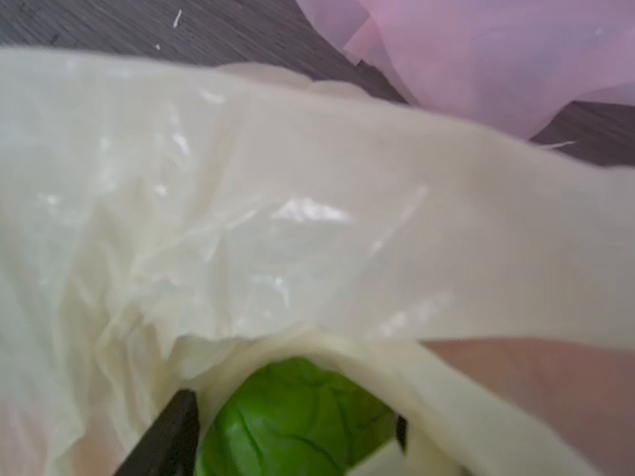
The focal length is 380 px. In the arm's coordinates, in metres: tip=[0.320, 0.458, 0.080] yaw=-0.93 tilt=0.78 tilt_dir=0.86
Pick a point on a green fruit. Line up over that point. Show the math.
Green fruit: at (280, 466)
Where the gripper would land: (312, 407)
Error right in the picture ≈ -0.004 m
Error up in the picture ≈ -0.009 m
Picture right, in the arm's axes = (cos(yaw), sin(yaw)) = (cos(-0.93), sin(-0.93)) = (0.598, -0.802)
Picture up, in the arm's axes = (-sin(yaw), cos(yaw)) = (0.802, 0.598)
Move = error right × picture right + error up × picture up = -0.004 × (0.598, -0.802) + (-0.009) × (0.802, 0.598) = (-0.010, -0.002) m
New position = tip + move = (0.320, 0.458) + (-0.010, -0.002) = (0.310, 0.456) m
Distance to move = √((-0.010)² + (-0.002)²) = 0.010 m
Already lined up (within 0.02 m)? 0.010 < 0.02, so yes
